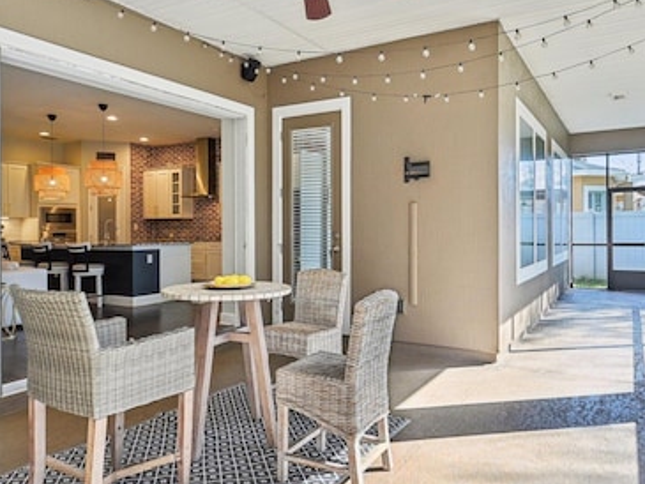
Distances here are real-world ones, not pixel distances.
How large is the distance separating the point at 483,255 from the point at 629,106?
16.1ft

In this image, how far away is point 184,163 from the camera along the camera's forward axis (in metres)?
10.1

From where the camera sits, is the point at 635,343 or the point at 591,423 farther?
the point at 635,343

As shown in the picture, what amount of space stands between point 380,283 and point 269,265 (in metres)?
1.36

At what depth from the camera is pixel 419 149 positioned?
504 centimetres

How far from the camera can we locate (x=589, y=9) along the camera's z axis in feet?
14.1

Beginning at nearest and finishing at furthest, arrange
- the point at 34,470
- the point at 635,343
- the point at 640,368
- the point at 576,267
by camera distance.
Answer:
the point at 34,470 < the point at 640,368 < the point at 635,343 < the point at 576,267

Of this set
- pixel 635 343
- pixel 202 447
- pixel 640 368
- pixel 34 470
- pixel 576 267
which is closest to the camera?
pixel 34 470

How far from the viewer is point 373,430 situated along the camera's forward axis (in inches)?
130

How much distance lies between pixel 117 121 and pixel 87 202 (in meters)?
2.64

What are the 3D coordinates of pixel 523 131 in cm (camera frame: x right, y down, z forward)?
(225, -123, 581)

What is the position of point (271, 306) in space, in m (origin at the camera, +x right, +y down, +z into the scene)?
(-0.58, 0.73, 6.01)

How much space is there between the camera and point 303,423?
3301mm

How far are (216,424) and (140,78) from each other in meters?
2.93

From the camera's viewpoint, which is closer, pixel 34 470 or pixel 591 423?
pixel 34 470

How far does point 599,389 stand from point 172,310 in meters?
5.67

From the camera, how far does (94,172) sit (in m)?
7.94

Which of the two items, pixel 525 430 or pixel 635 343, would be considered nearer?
pixel 525 430

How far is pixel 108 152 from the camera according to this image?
10.1 m

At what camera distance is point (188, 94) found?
4.96 metres

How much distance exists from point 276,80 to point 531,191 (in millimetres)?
3256

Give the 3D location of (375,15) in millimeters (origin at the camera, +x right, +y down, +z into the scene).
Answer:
(451, -1917, 4428)

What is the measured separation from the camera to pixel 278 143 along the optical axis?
5.85 meters
